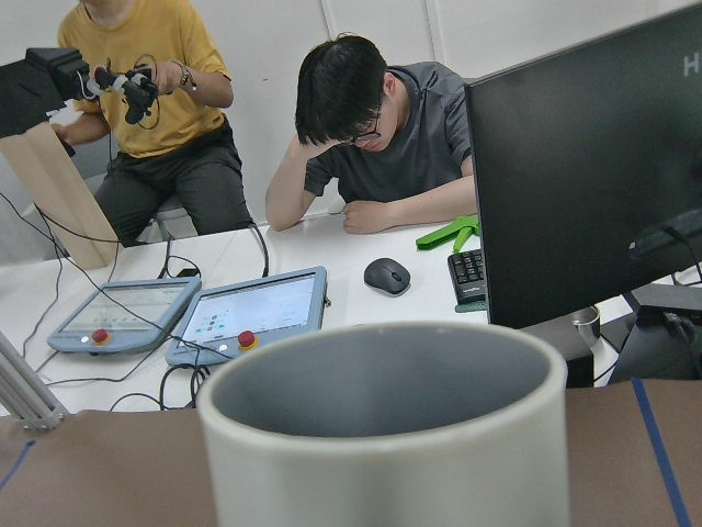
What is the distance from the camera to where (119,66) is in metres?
1.62

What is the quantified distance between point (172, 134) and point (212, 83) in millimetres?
231

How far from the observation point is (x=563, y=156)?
499 millimetres

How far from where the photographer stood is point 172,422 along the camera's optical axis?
693 mm

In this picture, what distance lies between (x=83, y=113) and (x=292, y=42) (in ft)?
3.20

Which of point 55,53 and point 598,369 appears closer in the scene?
point 598,369

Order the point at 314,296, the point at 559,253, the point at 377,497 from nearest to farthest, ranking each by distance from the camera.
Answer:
the point at 377,497 < the point at 559,253 < the point at 314,296

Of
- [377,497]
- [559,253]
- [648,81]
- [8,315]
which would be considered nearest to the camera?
[377,497]

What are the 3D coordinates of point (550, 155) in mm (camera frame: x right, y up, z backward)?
(193, 104, -494)

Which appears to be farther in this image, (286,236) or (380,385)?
(286,236)

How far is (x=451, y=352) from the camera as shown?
14.7cm

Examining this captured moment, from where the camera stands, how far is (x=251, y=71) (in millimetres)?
2334

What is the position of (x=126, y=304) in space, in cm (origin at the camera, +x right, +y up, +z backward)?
(-50.8, -9.6, -114.2)

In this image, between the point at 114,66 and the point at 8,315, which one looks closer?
the point at 8,315

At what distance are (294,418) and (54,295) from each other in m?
1.42

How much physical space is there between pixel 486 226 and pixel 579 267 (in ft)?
0.47

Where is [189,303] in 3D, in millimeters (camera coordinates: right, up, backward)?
(-356, -91, -1107)

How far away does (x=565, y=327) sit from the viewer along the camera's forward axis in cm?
69.4

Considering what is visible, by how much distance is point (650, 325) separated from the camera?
692 mm

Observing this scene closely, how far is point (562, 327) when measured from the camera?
69.5 cm

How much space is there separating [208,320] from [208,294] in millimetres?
91

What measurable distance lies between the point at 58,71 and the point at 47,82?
36mm

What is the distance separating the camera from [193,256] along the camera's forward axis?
1319 mm
